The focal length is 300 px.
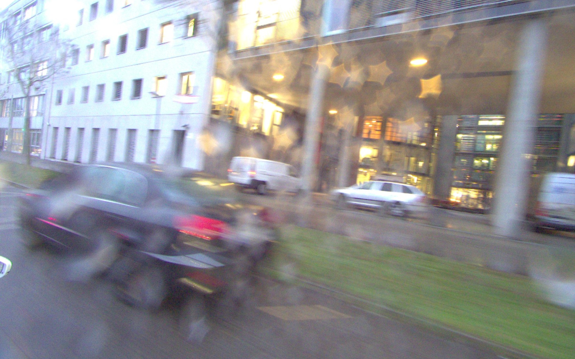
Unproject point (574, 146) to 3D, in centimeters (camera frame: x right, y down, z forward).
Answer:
(3109, -427, 3215)

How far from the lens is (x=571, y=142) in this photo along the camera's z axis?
33314 mm

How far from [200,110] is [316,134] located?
7387 mm

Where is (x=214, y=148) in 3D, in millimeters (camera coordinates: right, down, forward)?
(-4883, -2456, 19351)

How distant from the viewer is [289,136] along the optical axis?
26465 mm

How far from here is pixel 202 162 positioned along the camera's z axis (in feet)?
57.2

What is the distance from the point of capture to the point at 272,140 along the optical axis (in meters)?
24.3

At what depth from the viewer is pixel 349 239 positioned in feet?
21.1

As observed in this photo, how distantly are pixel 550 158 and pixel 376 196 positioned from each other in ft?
116

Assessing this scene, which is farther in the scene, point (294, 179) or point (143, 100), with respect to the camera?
point (143, 100)

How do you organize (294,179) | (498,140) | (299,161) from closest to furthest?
(294,179) < (498,140) < (299,161)

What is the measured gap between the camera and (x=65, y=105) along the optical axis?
27.6 metres

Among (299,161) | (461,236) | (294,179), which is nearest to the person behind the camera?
(461,236)

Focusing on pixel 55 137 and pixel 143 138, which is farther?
pixel 55 137

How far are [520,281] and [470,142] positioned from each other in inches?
1609

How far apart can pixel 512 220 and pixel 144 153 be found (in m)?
20.5

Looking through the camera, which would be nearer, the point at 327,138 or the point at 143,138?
the point at 143,138

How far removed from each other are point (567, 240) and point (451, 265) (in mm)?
9842

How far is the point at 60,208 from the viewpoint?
3.83m

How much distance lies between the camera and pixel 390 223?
9.90 meters

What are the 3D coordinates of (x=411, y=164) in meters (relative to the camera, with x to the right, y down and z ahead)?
(16.26, -3.00, 39.30)

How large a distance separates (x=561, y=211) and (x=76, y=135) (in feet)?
109

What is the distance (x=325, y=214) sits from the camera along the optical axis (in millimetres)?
10630
